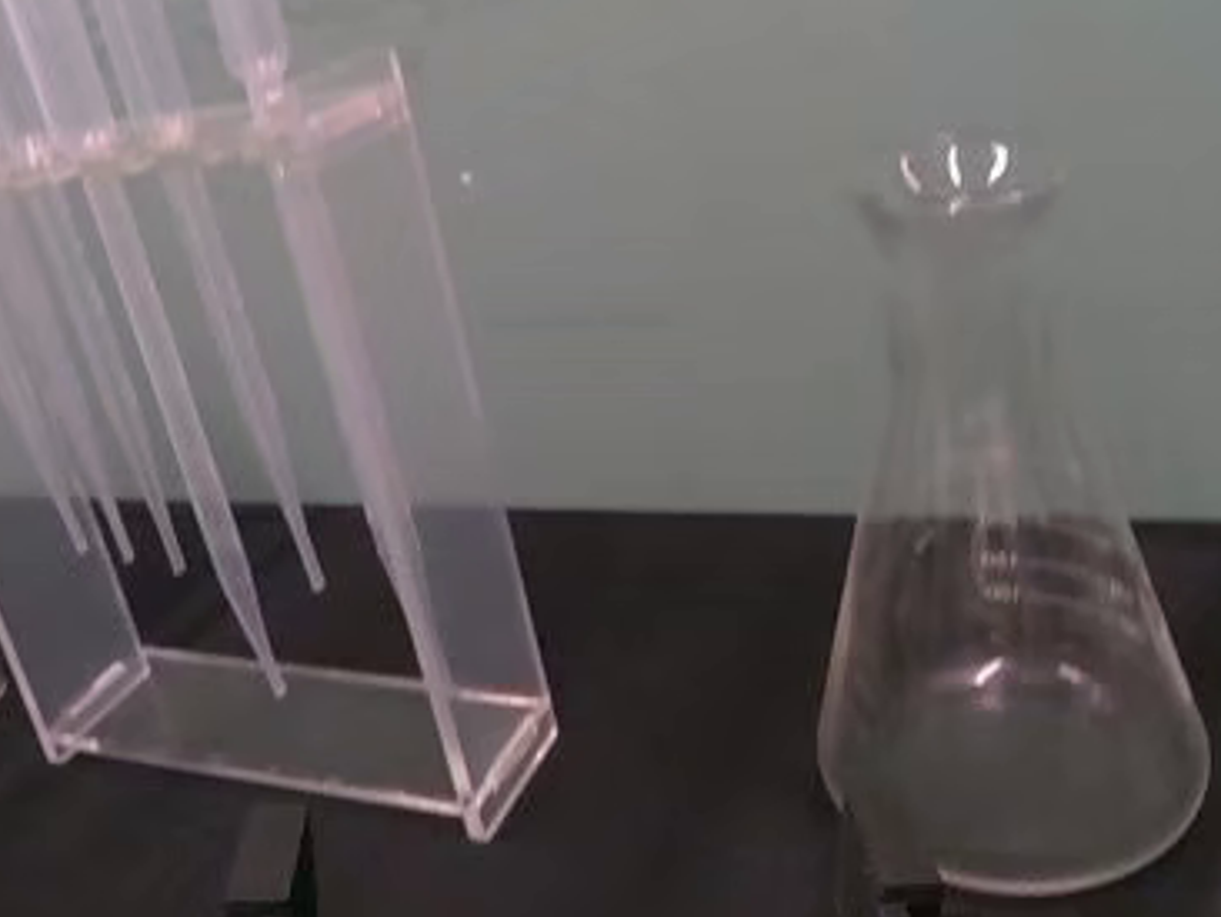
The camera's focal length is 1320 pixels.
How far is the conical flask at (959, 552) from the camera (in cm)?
27.3
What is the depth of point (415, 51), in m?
0.723
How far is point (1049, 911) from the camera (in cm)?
26.7
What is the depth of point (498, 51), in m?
0.701
